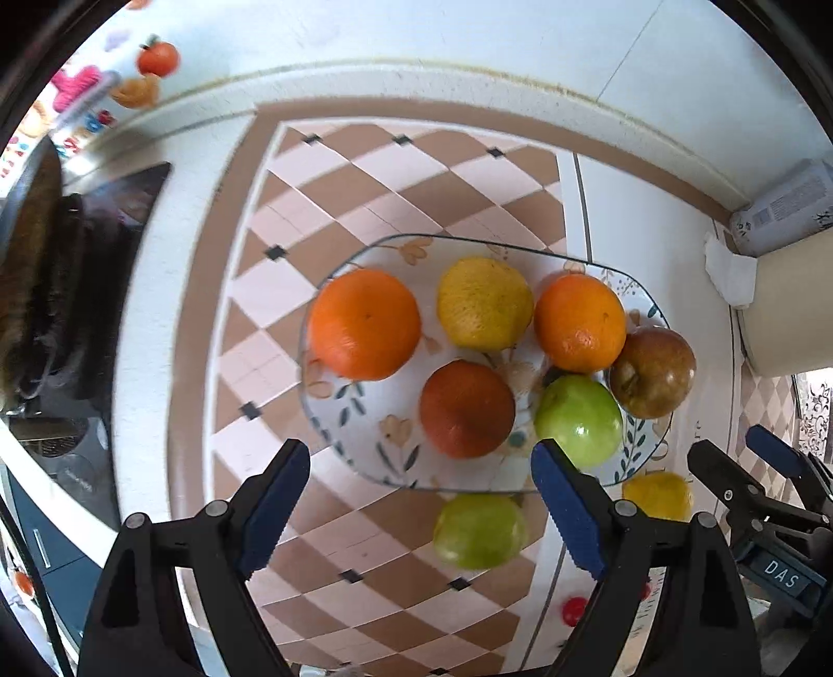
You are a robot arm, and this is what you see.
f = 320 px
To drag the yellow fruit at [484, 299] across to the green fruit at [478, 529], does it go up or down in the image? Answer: Down.
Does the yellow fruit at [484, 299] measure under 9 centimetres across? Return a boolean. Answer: True
